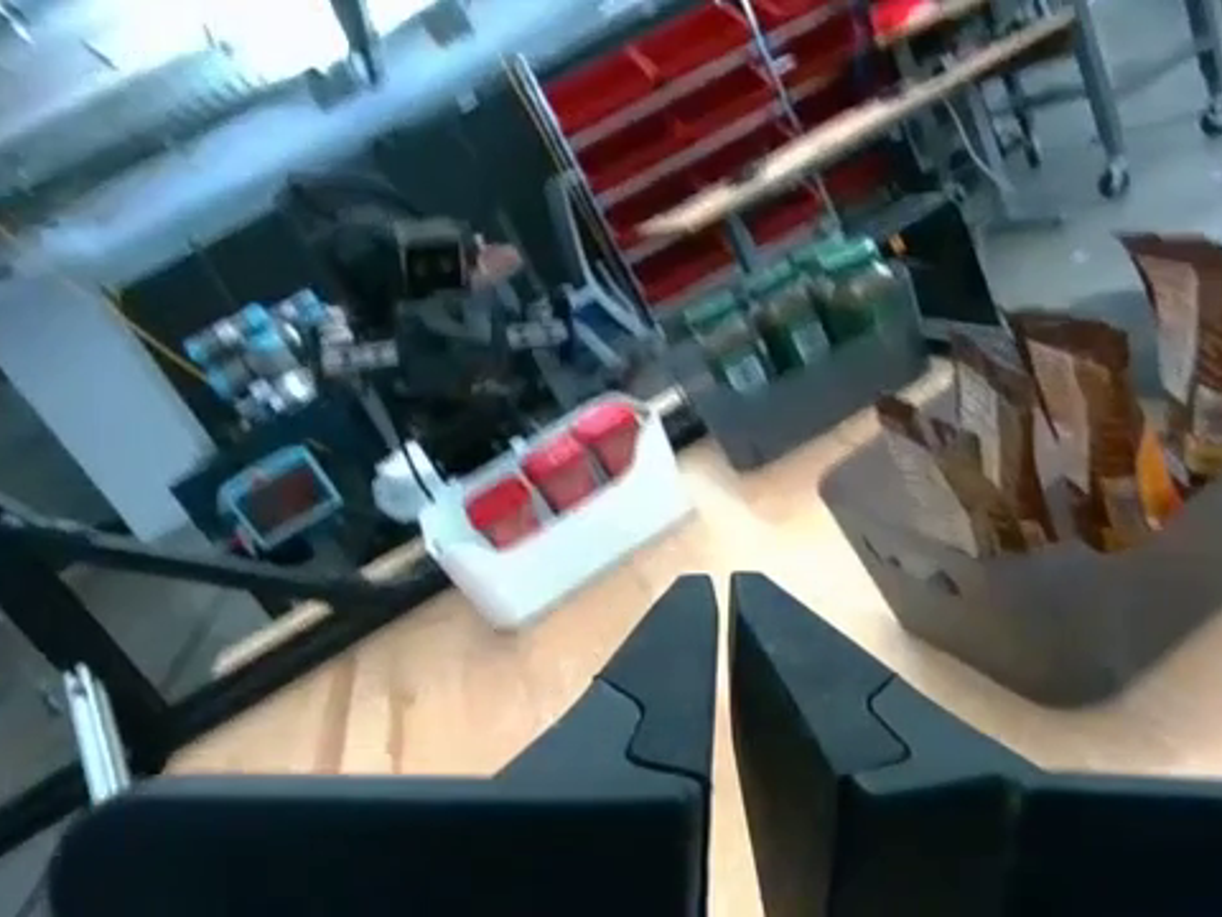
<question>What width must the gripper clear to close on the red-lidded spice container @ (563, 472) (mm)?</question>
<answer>Approximately 45 mm.</answer>
